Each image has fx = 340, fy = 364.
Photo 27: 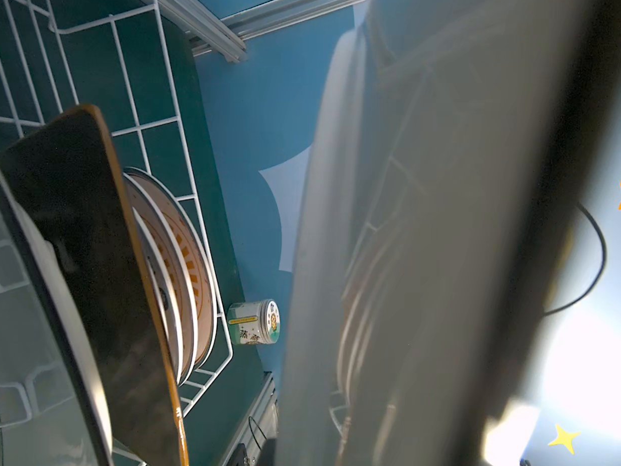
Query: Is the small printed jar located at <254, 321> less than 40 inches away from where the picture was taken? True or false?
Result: true
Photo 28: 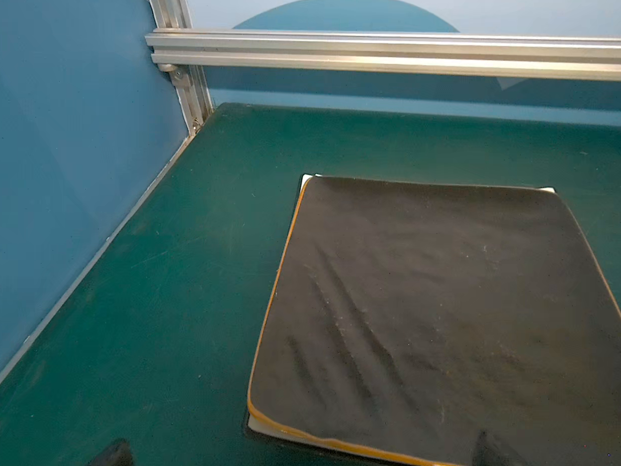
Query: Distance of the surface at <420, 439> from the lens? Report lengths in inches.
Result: 6.3 inches
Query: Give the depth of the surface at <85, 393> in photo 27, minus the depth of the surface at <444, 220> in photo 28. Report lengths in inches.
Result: -6.1 inches
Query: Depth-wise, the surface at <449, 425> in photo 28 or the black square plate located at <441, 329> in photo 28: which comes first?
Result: the surface at <449, 425> in photo 28
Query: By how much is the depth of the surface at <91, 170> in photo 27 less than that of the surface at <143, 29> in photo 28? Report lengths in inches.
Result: 10.2 inches
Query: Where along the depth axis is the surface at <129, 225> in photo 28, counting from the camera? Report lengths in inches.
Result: 13.0 inches
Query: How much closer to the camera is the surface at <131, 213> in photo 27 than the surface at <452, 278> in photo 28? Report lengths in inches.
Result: 2.6 inches
